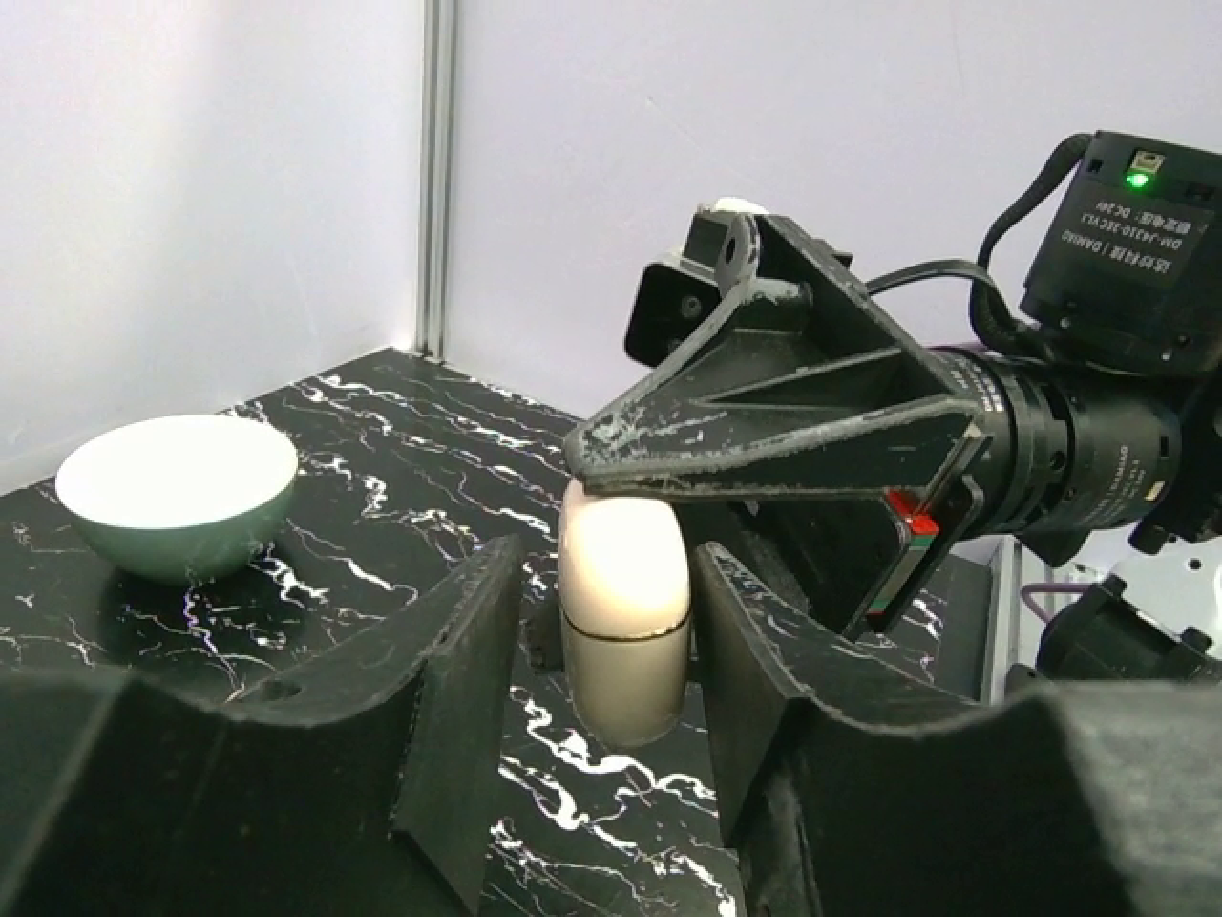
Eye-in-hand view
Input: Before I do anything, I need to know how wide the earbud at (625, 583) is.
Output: Around 0.021 metres.
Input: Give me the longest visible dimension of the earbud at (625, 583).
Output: Around 0.044 metres.
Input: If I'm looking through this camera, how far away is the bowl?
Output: Around 0.572 metres.
